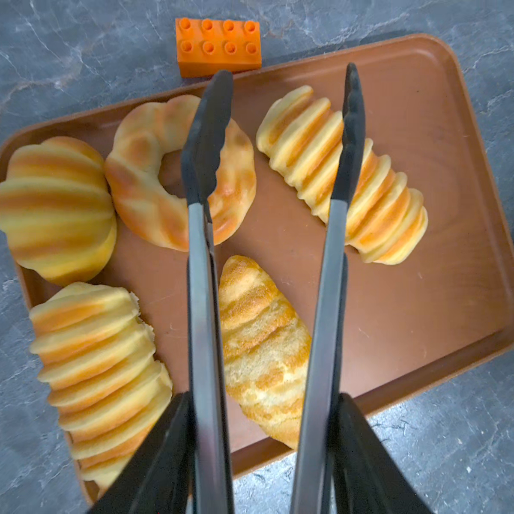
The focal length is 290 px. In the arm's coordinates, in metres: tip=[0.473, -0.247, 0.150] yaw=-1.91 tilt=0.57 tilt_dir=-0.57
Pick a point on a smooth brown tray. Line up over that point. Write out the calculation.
Smooth brown tray: at (436, 311)
Where the gripper would land: (236, 345)
Gap right in the picture ≈ 0.178 m
Gap up in the picture ≈ 0.013 m
Picture right, in the arm's axes = (cos(yaw), sin(yaw)) = (cos(-1.91), sin(-1.91)) = (-0.333, -0.943)
Picture up, in the arm's axes = (-sin(yaw), cos(yaw)) = (0.943, -0.333)
Move = gap right · picture right + gap up · picture up = 0.178 · (-0.333, -0.943) + 0.013 · (0.943, -0.333) = (-0.047, -0.172) m
Target = tip + move = (0.473, -0.247) + (-0.047, -0.172) = (0.426, -0.419) m
Length of the move = √((-0.047)² + (-0.172)²) = 0.178 m
Lined up to begin with (within 0.02 m)? 0.178 ≥ 0.02, so no
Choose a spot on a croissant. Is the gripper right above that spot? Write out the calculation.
Croissant: at (265, 334)
Where the gripper would land: (236, 345)
Gap right in the picture ≈ 0.018 m
Gap up in the picture ≈ 0.007 m
Picture right, in the arm's axes = (cos(yaw), sin(yaw)) = (cos(-1.91), sin(-1.91)) = (-0.333, -0.943)
Picture up, in the arm's axes = (-sin(yaw), cos(yaw)) = (0.943, -0.333)
Move = gap right · picture right + gap up · picture up = 0.018 · (-0.333, -0.943) + 0.007 · (0.943, -0.333) = (0.001, -0.019) m
Target = tip + move = (0.473, -0.247) + (0.001, -0.019) = (0.474, -0.266) m
Length of the move = √(0.001² + (-0.019)²) = 0.019 m
Lined up (within 0.02 m)? 0.019 < 0.02, so yes
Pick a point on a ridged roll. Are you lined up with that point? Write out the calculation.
Ridged roll: at (111, 386)
Where the gripper would land: (236, 345)
Gap right in the picture ≈ -0.075 m
Gap up in the picture ≈ -0.019 m
Picture right, in the arm's axes = (cos(yaw), sin(yaw)) = (cos(-1.91), sin(-1.91)) = (-0.333, -0.943)
Picture up, in the arm's axes = (-sin(yaw), cos(yaw)) = (0.943, -0.333)
Move = gap right · picture right + gap up · picture up = -0.075 · (-0.333, -0.943) + (-0.019) · (0.943, -0.333) = (0.007, 0.077) m
Target = tip + move = (0.473, -0.247) + (0.007, 0.077) = (0.480, -0.170) m
Length of the move = √(0.007² + 0.077²) = 0.077 m
Lined up (within 0.02 m)? 0.077 ≥ 0.02, so no
